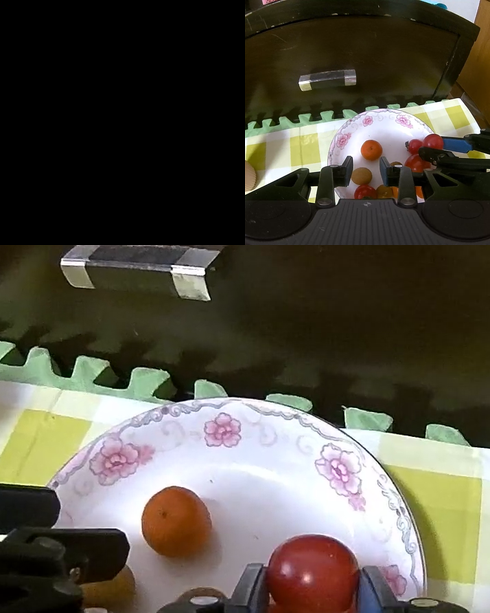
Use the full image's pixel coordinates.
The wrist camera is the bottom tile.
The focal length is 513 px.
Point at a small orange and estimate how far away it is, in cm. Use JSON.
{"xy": [176, 522], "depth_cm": 21.8}
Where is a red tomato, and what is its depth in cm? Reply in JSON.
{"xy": [312, 577], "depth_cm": 14.5}
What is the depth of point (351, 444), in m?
0.23
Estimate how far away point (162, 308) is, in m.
0.27
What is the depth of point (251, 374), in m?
0.29
